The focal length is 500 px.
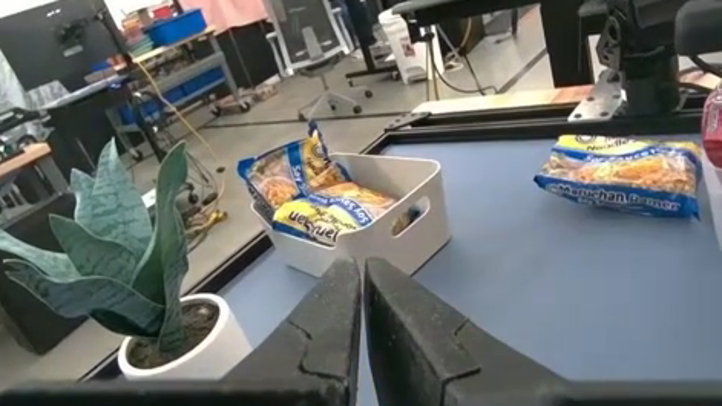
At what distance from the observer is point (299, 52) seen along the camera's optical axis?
13.059 ft

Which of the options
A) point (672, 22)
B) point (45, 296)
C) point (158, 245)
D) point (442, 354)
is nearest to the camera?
point (442, 354)

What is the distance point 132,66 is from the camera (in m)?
3.07

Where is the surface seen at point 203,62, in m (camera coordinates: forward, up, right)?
(5.064, 1.488, -1.667)

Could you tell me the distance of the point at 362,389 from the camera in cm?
38.3

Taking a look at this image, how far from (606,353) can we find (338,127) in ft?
11.75

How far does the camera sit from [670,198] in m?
0.44

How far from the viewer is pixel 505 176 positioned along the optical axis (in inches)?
24.10

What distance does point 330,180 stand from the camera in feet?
1.87

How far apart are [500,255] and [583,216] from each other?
89mm

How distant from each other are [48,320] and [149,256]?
251.2 centimetres

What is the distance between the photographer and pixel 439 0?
1118 mm

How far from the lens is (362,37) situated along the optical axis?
4535 millimetres

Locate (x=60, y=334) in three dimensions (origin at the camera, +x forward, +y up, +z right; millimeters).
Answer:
(2408, -675, -1536)

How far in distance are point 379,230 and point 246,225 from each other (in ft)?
8.13

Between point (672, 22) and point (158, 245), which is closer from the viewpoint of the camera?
point (158, 245)

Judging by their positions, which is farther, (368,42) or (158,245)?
(368,42)

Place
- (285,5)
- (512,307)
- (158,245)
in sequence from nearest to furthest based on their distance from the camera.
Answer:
(158,245)
(512,307)
(285,5)

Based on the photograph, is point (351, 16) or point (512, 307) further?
point (351, 16)

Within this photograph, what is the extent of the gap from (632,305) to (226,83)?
18.176 ft

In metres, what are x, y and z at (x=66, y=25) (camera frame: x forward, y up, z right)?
(2.810, 1.077, -1.780)

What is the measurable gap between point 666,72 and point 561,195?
8.19 inches

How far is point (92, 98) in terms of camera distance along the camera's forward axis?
3.21 m
